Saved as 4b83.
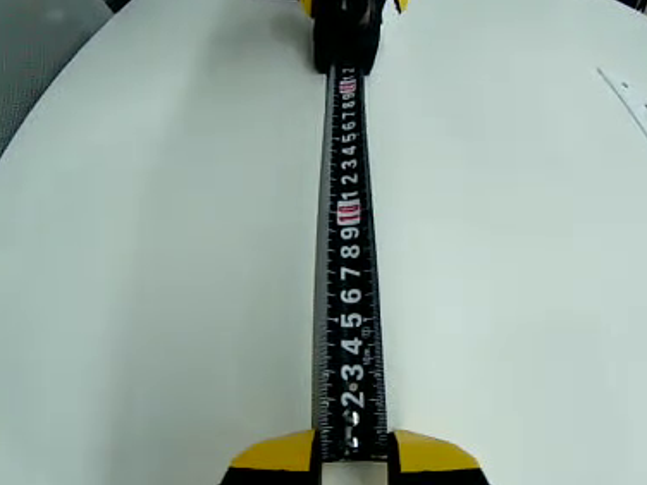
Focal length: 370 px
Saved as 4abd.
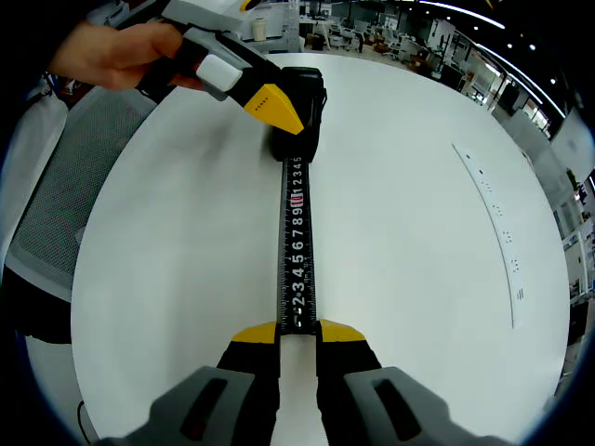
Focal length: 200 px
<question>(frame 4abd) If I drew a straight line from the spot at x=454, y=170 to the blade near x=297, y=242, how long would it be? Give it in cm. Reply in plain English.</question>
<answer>The distance from the spot at x=454, y=170 to the blade near x=297, y=242 is 24.8 centimetres.</answer>
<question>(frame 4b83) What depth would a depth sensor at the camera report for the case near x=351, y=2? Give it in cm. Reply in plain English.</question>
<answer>The case near x=351, y=2 sits 19.1 centimetres from the camera.</answer>
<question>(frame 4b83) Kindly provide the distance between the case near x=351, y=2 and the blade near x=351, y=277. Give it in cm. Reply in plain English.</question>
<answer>Measured in 3D, the distance from the case near x=351, y=2 to the blade near x=351, y=277 is 17.1 centimetres.</answer>
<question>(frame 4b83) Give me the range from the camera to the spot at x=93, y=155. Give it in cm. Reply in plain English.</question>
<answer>From where the picture was taken, the spot at x=93, y=155 is about 21.1 centimetres away.</answer>
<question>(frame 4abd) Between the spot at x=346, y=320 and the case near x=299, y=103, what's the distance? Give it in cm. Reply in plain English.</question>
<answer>The estimated distance from the case near x=299, y=103 to the spot at x=346, y=320 is 17.4 centimetres.</answer>
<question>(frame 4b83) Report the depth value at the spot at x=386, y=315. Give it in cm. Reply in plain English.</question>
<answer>The distance from the camera to the spot at x=386, y=315 is 14.9 centimetres.</answer>
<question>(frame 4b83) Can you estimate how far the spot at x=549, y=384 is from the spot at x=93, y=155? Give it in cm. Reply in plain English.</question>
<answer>The spot at x=93, y=155 and the spot at x=549, y=384 sit about 29.7 centimetres from each other.</answer>
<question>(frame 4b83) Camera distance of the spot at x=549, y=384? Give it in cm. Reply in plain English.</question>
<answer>From the look of it, the spot at x=549, y=384 is 12.8 centimetres from the camera.</answer>
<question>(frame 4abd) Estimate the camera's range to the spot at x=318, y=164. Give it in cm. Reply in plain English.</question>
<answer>The depth at the spot at x=318, y=164 is 19.2 centimetres.</answer>
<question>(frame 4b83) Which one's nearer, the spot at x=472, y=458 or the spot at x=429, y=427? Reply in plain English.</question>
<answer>Between the spot at x=472, y=458 and the spot at x=429, y=427, the one that comes first in depth is the spot at x=472, y=458.</answer>
